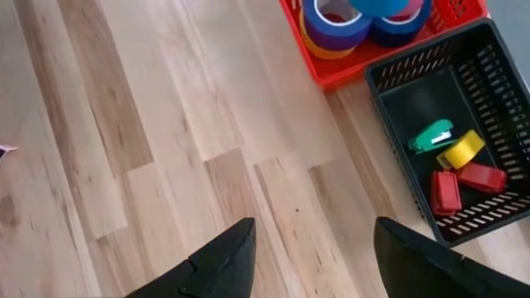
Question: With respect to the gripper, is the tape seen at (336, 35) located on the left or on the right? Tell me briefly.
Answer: Right, no doubt.

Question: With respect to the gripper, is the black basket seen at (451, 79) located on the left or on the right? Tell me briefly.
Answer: Right, no doubt.

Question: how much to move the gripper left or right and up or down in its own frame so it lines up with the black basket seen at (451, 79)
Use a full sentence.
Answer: It's 0.143 m right and 0.037 m up in the gripper's frame.

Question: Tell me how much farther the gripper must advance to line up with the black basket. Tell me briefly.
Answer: I'd say 0.215 m.

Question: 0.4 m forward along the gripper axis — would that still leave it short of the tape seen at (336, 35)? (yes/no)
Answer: no

